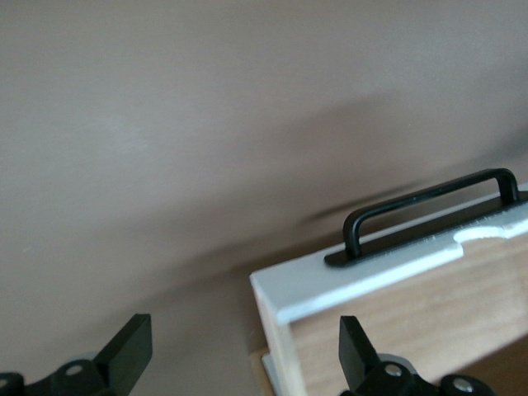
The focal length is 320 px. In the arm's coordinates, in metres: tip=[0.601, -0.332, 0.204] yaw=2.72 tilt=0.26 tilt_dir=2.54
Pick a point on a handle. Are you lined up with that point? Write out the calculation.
Handle: pixel (508, 189)
Where the gripper would land: (211, 235)
Gap right in the picture ≈ 0.236 m
Gap up in the picture ≈ 0.053 m
Picture right, in the arm's axes = (cos(yaw), sin(yaw)) = (cos(2.72), sin(2.72)) = (-0.912, 0.409)
Picture up, in the arm's axes = (-sin(yaw), cos(yaw)) = (-0.409, -0.912)
Move = gap right * picture right + gap up * picture up = 0.236 * (-0.912, 0.409) + 0.053 * (-0.409, -0.912) = (-0.237, 0.048) m
New position = tip + move = (0.601, -0.332) + (-0.237, 0.048) = (0.364, -0.284) m
Length of the move = sqrt((-0.237)^2 + 0.048^2) = 0.242 m
Lined up (within 0.02 m)? 0.242 >= 0.02, so no
